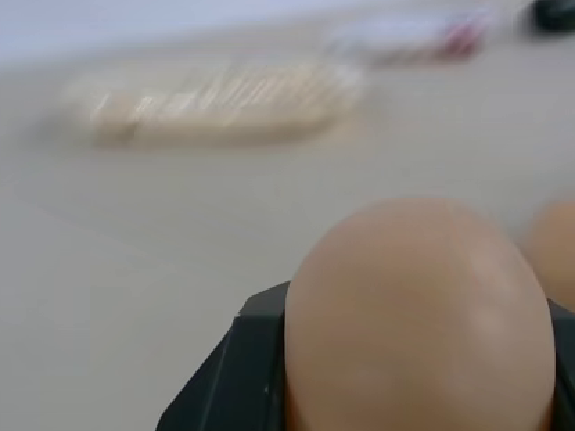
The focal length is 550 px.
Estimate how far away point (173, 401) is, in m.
0.065
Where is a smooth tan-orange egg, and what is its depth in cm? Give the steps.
Location: (419, 330)
Edge pixels: (287, 373), (553, 363)
Size in the image = √((553 - 287)² + (373 - 363)²) = 266 px
True size ≈ 3.3 cm
Distance = focal length × true size / size in the image = 550 × 3.3 / 266 = 6.8 cm
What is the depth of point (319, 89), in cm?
34.9
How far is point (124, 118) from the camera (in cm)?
36.8
